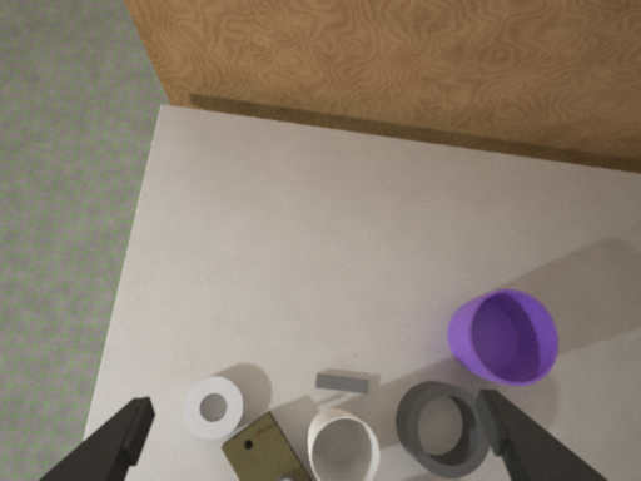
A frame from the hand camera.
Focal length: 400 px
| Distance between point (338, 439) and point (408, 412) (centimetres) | 9.5 |
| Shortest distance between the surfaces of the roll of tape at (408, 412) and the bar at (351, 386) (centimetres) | 4.4 |
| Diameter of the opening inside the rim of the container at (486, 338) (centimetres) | 10.5 |
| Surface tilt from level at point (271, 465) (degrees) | 0 |
